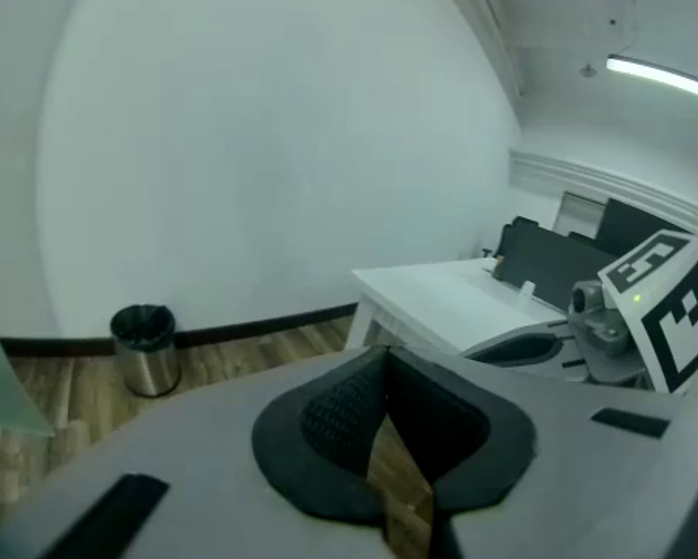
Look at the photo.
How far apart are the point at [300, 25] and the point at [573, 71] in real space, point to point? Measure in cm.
373.1 centimeters
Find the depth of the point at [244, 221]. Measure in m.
0.976 meters
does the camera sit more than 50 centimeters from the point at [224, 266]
Yes
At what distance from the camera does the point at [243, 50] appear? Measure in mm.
591 millimeters
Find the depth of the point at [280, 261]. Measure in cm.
118.9 centimeters
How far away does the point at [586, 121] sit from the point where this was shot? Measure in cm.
177.0 centimeters
